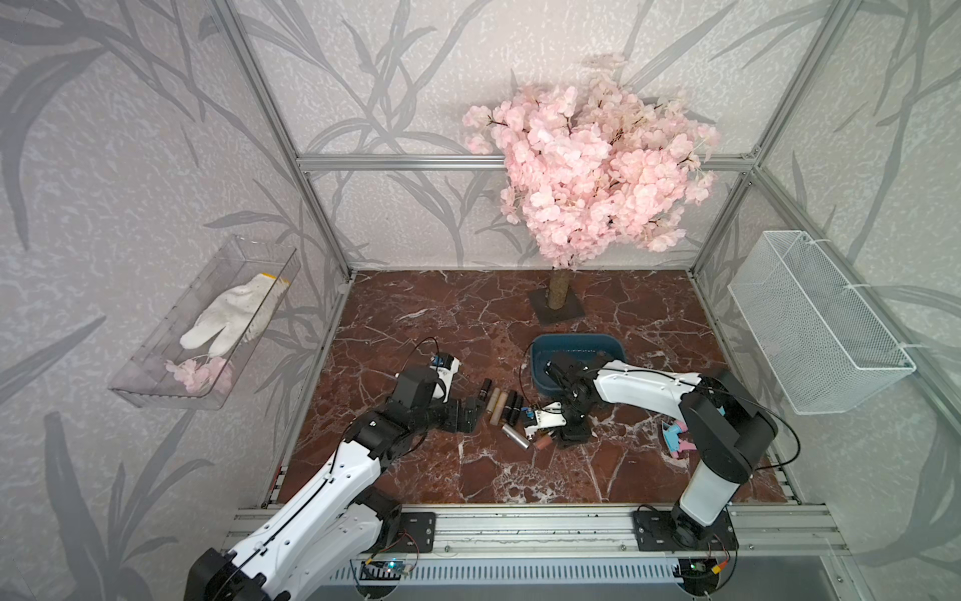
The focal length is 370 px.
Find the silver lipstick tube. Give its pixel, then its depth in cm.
(517, 437), 86.4 cm
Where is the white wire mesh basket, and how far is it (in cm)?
(835, 358), 61.6 cm
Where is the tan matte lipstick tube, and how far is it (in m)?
(497, 413), 0.906 m
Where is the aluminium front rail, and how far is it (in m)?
(787, 533), 0.774 m
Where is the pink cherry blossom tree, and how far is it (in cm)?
(597, 163), 61.8 cm
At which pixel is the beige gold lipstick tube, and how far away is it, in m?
(492, 401), 0.923 m
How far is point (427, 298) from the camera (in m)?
1.159
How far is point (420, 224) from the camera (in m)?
1.148
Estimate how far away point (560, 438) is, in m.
0.781
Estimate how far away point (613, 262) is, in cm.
126.7
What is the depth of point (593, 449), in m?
0.861
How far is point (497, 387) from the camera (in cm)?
95.4
